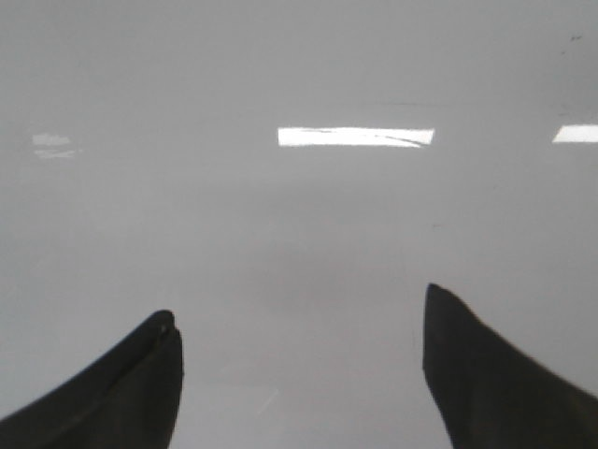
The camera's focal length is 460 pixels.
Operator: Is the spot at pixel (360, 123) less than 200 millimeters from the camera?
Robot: No
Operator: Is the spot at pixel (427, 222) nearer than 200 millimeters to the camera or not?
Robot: No
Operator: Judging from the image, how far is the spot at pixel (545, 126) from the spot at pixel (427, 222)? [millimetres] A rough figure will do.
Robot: 115 millimeters
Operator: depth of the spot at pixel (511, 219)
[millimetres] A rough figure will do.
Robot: 370 millimeters
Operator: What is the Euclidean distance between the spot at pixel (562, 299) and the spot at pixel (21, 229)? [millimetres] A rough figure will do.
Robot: 453 millimeters
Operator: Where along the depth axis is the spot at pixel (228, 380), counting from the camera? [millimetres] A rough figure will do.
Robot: 404 millimeters
